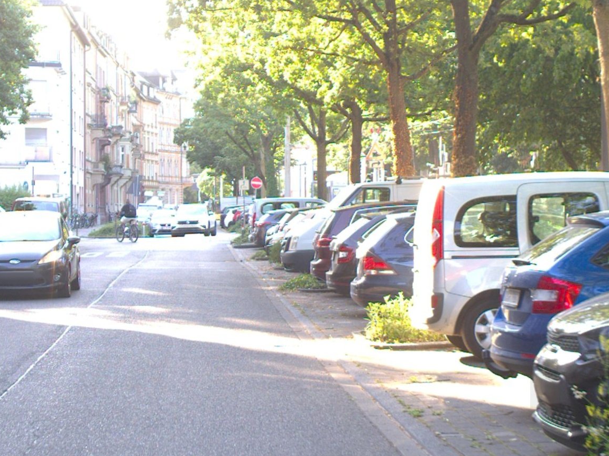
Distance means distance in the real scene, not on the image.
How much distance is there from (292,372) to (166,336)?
4.37 metres

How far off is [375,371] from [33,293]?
49.6 ft

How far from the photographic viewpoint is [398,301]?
2224 centimetres

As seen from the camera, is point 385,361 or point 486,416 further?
point 385,361

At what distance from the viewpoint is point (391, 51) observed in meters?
42.9

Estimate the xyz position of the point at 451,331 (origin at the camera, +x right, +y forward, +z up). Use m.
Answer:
(1.42, 17.59, -0.99)

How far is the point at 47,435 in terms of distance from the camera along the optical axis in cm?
1230

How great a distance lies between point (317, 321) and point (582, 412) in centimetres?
1485

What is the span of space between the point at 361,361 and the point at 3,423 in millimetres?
6205

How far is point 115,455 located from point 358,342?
385 inches

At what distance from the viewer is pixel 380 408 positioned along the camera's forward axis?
14010 mm

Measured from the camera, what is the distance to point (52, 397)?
1446 cm

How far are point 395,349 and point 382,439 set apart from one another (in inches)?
293

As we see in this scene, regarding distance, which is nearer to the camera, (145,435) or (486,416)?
(145,435)

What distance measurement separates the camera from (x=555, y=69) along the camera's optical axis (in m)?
47.1

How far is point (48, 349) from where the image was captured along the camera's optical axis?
1914 cm

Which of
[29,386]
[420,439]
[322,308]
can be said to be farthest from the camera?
[322,308]

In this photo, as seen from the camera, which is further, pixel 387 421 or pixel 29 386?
pixel 29 386

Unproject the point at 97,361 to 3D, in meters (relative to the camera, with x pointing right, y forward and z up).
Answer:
(-2.04, 17.79, -1.31)

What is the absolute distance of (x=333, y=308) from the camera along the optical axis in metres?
27.4

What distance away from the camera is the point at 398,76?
158 ft

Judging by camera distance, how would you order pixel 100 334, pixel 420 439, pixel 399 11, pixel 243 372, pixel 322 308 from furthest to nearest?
pixel 399 11 > pixel 322 308 > pixel 100 334 > pixel 243 372 > pixel 420 439

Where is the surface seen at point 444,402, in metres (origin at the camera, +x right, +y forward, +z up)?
(1.09, 14.22, -1.36)
